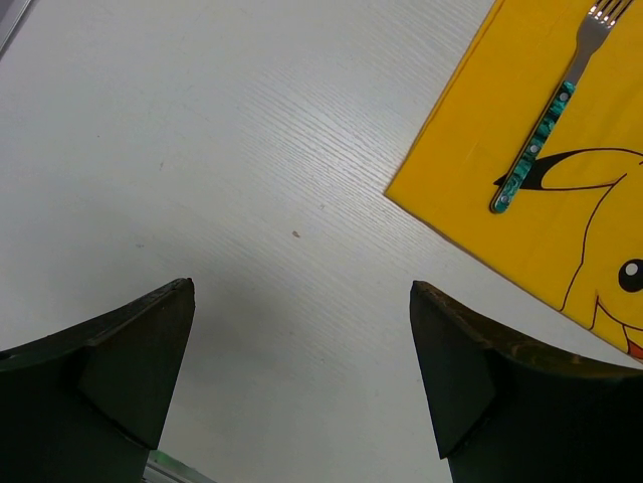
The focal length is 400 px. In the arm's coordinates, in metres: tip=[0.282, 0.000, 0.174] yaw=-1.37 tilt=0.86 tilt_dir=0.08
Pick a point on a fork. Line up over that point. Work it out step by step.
Fork: pixel (595, 20)
Where the gripper would land: (282, 259)
Offset right in the image ≈ 0.249 m
Offset up in the image ≈ 0.189 m
Image right, in the arm's axes = (cos(yaw), sin(yaw)) = (cos(-1.37), sin(-1.37)) = (0.199, -0.980)
Image up, in the arm's axes = (-sin(yaw), cos(yaw)) = (0.980, 0.199)
Move = offset right · image right + offset up · image up = 0.249 · (0.199, -0.980) + 0.189 · (0.980, 0.199) = (0.235, -0.206) m
New position = tip + move = (0.282, 0.000) + (0.235, -0.206) = (0.517, -0.206) m
Distance to move = √(0.235² + (-0.206)²) = 0.313 m
Lined up before the move (within 0.02 m)? 0.313 ≥ 0.02, so no
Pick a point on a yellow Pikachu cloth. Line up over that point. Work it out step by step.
Yellow Pikachu cloth: pixel (566, 242)
Where the gripper would land: (282, 259)
Offset right in the image ≈ 0.236 m
Offset up in the image ≈ 0.012 m
Image right, in the arm's axes = (cos(yaw), sin(yaw)) = (cos(-1.37), sin(-1.37)) = (0.199, -0.980)
Image up, in the arm's axes = (-sin(yaw), cos(yaw)) = (0.980, 0.199)
Move = offset right · image right + offset up · image up = 0.236 · (0.199, -0.980) + 0.012 · (0.980, 0.199) = (0.059, -0.229) m
New position = tip + move = (0.282, 0.000) + (0.059, -0.229) = (0.341, -0.229) m
Distance to move = √(0.059² + (-0.229)²) = 0.236 m
Lined up before the move (within 0.02 m)? 0.236 ≥ 0.02, so no
